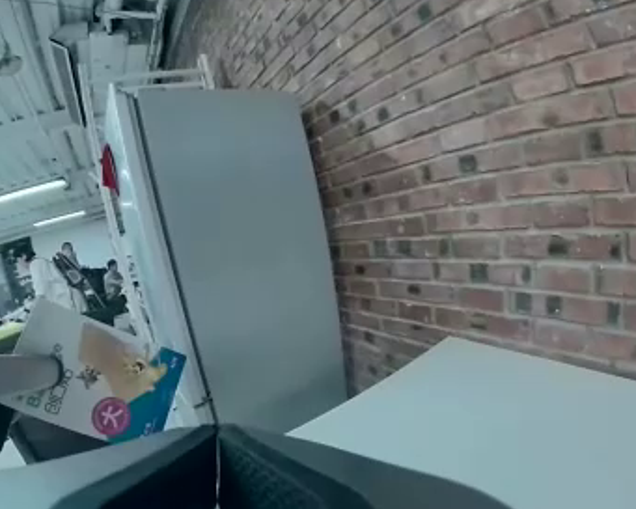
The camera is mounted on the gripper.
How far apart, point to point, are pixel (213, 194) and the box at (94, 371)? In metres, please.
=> 0.583 meters
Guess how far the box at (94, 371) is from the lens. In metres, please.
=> 0.156 meters
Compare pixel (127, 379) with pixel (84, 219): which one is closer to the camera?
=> pixel (127, 379)
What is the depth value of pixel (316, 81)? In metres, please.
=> 0.884 meters
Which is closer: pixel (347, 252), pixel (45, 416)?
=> pixel (45, 416)
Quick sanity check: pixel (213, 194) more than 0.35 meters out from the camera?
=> yes
